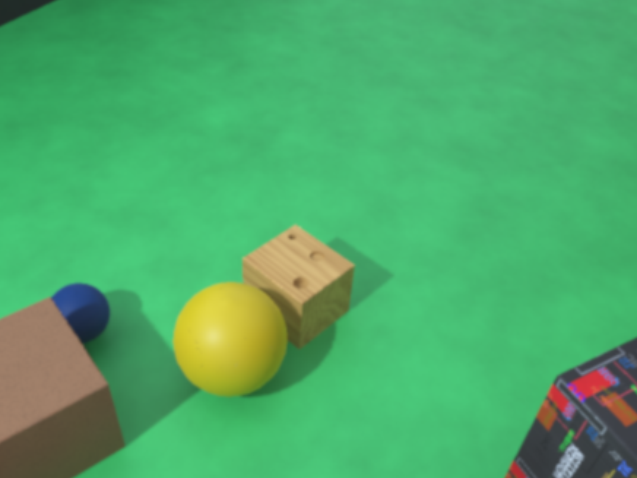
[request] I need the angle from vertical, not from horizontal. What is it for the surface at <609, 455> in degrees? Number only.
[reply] 0
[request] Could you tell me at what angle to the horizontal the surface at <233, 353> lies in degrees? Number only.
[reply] 53
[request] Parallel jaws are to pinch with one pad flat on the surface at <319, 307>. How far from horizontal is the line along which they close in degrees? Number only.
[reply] 0
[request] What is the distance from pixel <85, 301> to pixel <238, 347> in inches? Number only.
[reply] 4.8
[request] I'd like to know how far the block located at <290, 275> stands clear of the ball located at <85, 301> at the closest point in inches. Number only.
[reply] 3.8
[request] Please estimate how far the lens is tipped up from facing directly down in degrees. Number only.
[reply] 48
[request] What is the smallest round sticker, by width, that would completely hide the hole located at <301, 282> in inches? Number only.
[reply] 0.4
